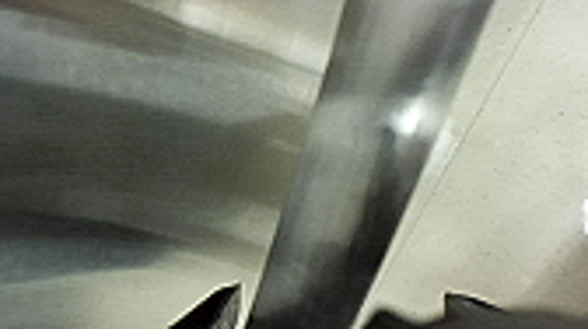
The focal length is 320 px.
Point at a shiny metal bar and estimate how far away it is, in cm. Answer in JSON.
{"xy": [407, 36], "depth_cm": 8.3}
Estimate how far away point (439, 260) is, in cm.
75.9
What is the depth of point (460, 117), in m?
0.679
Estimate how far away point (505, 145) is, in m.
0.689
